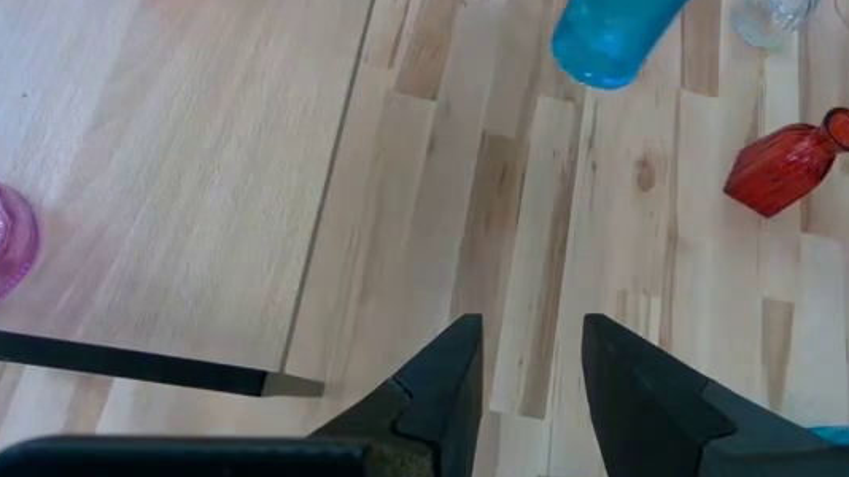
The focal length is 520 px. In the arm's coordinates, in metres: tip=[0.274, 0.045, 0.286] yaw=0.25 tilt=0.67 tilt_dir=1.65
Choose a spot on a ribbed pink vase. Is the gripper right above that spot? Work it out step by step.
Ribbed pink vase: pixel (10, 237)
Where the gripper would land: (458, 391)
Offset right in the picture ~ -0.209 m
Offset up in the picture ~ 0.059 m
Picture right, in the arm's axes = (cos(yaw), sin(yaw)) = (cos(0.25), sin(0.25)) = (0.969, 0.247)
Picture up, in the arm's axes = (-sin(yaw), cos(yaw)) = (-0.247, 0.969)
Move = offset right * picture right + offset up * picture up = -0.209 * (0.969, 0.247) + 0.059 * (-0.247, 0.969) = (-0.217, 0.006) m
Goal = tip + move = (0.274, 0.045) + (-0.217, 0.006) = (0.057, 0.051) m
Distance to move = sqrt((-0.217)**2 + 0.006**2) = 0.217 m
Lined up (within 0.02 m)? 0.217 >= 0.02, so no
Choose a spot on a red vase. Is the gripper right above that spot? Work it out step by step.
Red vase: pixel (784, 162)
Where the gripper would land: (458, 391)
Offset right in the picture ~ 0.263 m
Offset up in the picture ~ 0.180 m
Picture right, in the arm's axes = (cos(yaw), sin(yaw)) = (cos(0.25), sin(0.25)) = (0.969, 0.247)
Picture up, in the arm's axes = (-sin(yaw), cos(yaw)) = (-0.247, 0.969)
Move = offset right * picture right + offset up * picture up = 0.263 * (0.969, 0.247) + 0.180 * (-0.247, 0.969) = (0.210, 0.239) m
Goal = tip + move = (0.274, 0.045) + (0.210, 0.239) = (0.484, 0.284) m
Distance to move = sqrt(0.210**2 + 0.239**2) = 0.318 m
Lined up (within 0.02 m)? 0.318 >= 0.02, so no
